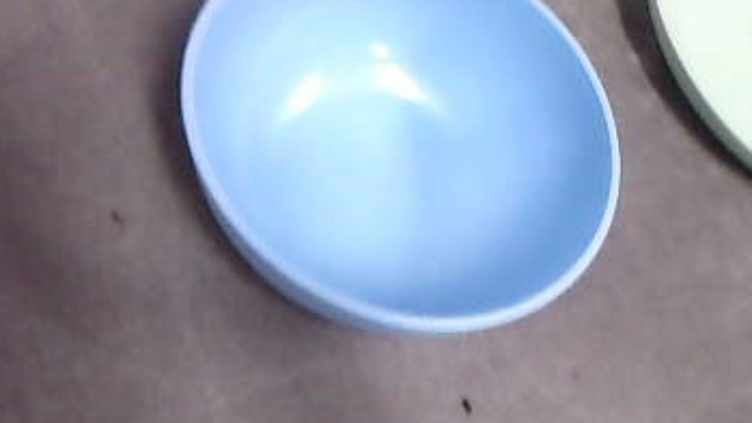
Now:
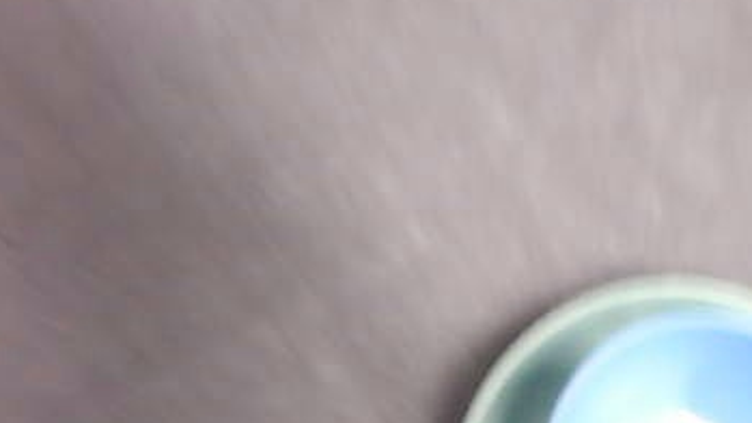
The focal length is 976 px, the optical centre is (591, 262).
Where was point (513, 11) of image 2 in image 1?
out of view
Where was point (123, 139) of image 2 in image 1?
out of view
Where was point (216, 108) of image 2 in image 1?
out of view
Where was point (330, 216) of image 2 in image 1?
out of view
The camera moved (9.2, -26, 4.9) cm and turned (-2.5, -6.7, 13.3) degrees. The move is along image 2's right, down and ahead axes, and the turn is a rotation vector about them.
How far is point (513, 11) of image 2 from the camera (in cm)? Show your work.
In image 1: out of view, so can't triangulate
Depth by eye ≈ 49.6 cm
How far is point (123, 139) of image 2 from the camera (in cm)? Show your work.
In image 1: out of view, so can't triangulate
Depth by eye ≈ 41.9 cm
